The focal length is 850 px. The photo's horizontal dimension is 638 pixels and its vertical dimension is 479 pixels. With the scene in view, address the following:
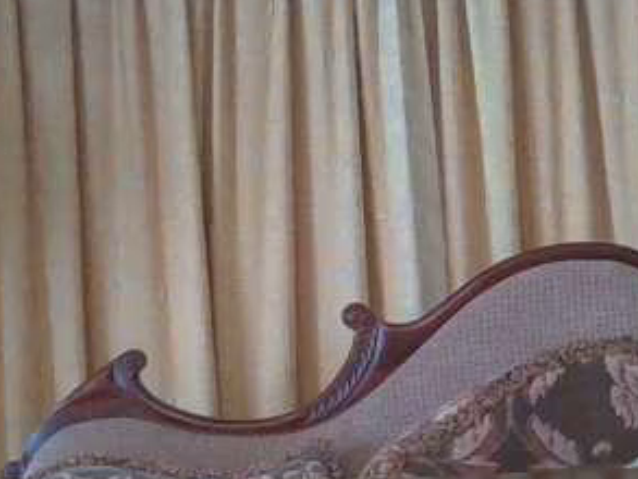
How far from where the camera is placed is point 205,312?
2585 mm

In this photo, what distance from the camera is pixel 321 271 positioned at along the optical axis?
258.7cm

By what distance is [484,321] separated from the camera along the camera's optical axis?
196.3 centimetres

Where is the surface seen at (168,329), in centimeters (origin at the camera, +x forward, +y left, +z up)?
(263.9, 46.1, -28.3)

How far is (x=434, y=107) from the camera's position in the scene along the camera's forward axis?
2.597m

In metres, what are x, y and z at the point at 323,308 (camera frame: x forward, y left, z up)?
(2.582, -0.016, -0.211)

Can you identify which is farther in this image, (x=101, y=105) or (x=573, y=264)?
(x=101, y=105)

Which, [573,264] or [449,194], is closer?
[573,264]

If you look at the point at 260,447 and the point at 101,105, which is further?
the point at 101,105

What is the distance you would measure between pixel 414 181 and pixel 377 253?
9.33 inches

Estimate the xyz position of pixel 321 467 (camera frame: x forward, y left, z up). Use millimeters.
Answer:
(1807, -6, -493)

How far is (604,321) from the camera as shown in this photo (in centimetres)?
188.6

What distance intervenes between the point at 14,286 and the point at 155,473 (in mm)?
1104

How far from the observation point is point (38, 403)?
266.9 cm

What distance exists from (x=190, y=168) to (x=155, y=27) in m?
0.448

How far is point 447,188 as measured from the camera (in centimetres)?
257.6

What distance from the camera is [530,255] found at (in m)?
1.995

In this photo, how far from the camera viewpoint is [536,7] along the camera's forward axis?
2.594 metres

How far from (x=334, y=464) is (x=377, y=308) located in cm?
78.8

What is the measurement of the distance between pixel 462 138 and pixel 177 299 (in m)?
0.990

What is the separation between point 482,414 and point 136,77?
157.7cm
